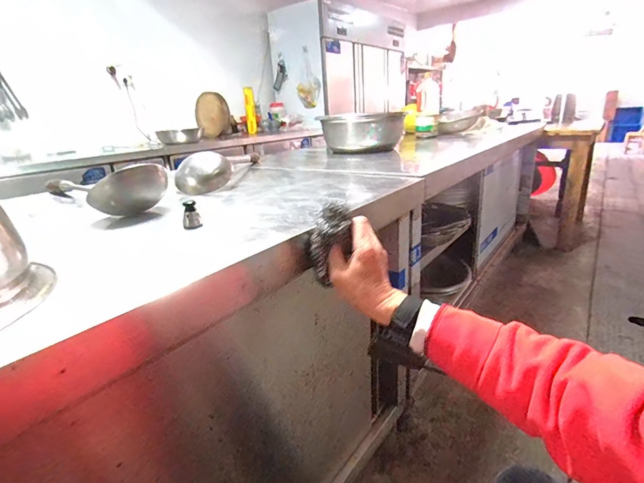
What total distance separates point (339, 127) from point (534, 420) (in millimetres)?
1069

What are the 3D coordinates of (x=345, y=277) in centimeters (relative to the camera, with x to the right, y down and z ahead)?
(2.9, 4.6, 45.6)

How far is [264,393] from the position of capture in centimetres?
98.4

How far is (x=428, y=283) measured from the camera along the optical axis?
57.73 inches

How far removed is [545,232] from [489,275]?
30.37 inches

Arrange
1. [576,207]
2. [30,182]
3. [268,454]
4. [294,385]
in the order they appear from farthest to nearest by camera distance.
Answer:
[576,207] → [30,182] → [294,385] → [268,454]

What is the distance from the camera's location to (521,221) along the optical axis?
218.2 cm

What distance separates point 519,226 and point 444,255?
985 millimetres

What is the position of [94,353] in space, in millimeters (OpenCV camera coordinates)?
(-513, 253, 811)

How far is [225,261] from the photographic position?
1.328ft

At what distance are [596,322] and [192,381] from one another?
5.489ft

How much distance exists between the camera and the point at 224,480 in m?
0.845

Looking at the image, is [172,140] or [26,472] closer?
[26,472]

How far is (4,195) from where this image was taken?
5.454 feet

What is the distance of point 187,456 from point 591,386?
85.3cm

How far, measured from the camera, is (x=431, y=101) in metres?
1.675

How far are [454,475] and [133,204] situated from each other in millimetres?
1016

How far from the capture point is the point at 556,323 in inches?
62.31

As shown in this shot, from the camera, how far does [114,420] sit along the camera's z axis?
792mm

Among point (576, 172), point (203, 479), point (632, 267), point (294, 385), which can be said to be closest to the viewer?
point (203, 479)

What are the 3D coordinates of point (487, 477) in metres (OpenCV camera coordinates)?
(0.432, 0.615, 0.937)

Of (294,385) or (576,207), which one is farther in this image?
(576,207)

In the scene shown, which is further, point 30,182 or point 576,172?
point 576,172
